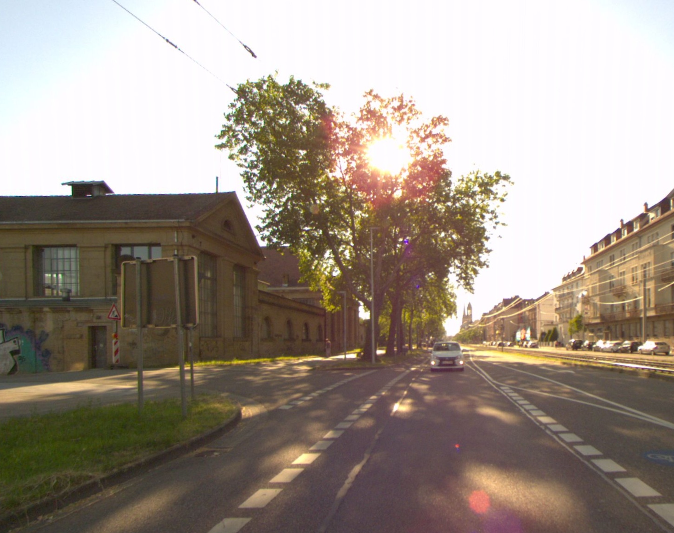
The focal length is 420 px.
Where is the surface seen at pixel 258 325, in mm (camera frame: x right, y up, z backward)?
(-5650, -4726, -34530)

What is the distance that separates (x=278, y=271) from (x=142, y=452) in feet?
179

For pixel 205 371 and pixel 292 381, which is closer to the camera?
pixel 292 381

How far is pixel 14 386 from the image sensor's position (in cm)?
1454

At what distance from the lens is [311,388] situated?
14.1 meters

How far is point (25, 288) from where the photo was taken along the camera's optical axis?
28255mm

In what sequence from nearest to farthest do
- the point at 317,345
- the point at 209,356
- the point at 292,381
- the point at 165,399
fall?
the point at 165,399 → the point at 292,381 → the point at 209,356 → the point at 317,345

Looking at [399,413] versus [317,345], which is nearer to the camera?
[399,413]

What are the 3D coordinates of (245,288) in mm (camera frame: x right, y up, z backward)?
(-6341, -1852, -33843)

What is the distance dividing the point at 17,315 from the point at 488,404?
22.5 m

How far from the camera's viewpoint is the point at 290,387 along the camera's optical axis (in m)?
14.2

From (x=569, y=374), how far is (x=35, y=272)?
29.2 metres

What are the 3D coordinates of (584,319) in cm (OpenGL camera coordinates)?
(3922, -788, -6000)

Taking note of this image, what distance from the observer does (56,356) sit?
22335mm

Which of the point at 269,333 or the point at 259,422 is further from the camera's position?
the point at 269,333

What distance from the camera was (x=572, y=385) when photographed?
38.5 ft

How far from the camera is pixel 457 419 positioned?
7760 mm

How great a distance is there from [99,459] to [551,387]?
36.2 ft

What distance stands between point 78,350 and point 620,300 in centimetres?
6124

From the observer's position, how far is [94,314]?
22235mm

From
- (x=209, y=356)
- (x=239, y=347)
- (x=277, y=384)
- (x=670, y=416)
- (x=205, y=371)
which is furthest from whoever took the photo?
(x=239, y=347)

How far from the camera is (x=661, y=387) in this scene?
10.2 m

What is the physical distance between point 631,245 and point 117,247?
57371mm
